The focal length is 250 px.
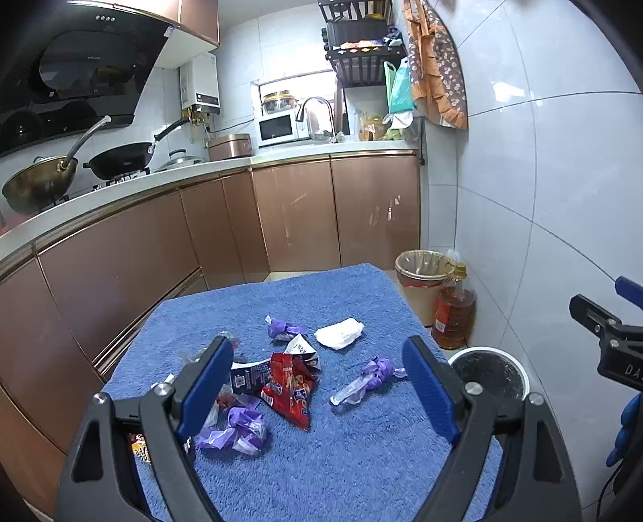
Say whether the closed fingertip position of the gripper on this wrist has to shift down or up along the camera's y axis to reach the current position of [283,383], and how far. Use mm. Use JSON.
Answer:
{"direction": "down", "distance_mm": 90}

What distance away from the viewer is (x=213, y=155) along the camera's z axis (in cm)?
150.4

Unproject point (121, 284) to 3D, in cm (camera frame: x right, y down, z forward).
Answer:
(-54.2, 4.0, 51.8)

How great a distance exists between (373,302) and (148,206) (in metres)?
0.698

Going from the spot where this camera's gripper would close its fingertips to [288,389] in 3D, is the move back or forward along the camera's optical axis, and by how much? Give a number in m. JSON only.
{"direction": "forward", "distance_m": 0.117}

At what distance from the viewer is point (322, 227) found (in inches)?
53.20

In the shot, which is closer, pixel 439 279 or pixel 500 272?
pixel 500 272

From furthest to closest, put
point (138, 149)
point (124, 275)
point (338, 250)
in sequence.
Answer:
point (338, 250)
point (138, 149)
point (124, 275)

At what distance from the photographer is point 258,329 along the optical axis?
43.5 centimetres

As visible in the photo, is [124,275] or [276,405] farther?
[124,275]

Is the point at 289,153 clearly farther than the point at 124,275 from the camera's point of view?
Yes

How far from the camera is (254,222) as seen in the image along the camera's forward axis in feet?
4.376

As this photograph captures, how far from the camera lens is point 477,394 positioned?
6.4 cm

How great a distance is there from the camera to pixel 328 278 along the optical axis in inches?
22.44

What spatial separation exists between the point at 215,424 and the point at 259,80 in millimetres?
2108

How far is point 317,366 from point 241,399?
4.57 inches

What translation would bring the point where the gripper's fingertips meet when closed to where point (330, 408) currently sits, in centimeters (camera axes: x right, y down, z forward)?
(1.5, 13.8, 14.2)

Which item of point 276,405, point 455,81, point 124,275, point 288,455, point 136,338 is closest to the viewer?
point 288,455

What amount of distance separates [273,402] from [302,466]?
3.54 inches

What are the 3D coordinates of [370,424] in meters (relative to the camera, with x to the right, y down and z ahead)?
(0.061, 0.180, 0.242)

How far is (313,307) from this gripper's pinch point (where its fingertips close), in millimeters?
349

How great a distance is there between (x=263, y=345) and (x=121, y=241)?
511mm

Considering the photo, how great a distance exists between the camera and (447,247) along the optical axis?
108.6cm

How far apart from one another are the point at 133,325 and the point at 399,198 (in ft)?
4.150

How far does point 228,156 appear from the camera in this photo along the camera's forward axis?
1.487m

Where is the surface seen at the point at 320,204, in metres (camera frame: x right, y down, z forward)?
(0.012, -0.351, 1.293)

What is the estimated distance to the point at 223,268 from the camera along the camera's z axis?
41.00 inches
